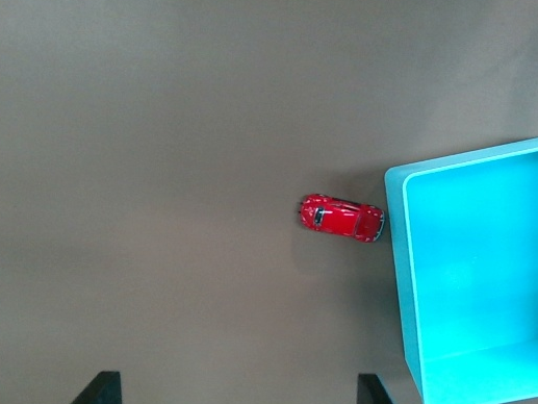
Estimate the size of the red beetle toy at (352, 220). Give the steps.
Real size ≈ 11.3 cm
Endpoints: (299, 207), (383, 228)
Size in the image = √((383 − 299)² + (228 − 207)²) = 87 px
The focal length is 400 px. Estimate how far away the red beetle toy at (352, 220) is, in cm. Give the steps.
Depth = focal length × real size ÷ size in the image = 400 × 11.3 ÷ 87 = 52.0 cm
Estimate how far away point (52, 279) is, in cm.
55.5
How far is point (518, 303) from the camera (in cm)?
58.2
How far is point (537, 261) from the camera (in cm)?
56.4
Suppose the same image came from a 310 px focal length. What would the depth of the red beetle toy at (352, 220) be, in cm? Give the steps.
Depth = focal length × real size ÷ size in the image = 310 × 11.3 ÷ 87 = 40.3 cm
